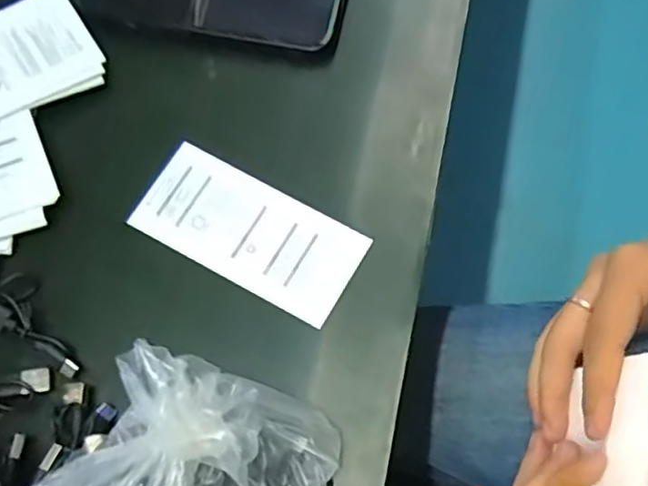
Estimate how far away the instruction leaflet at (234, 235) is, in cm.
33.0
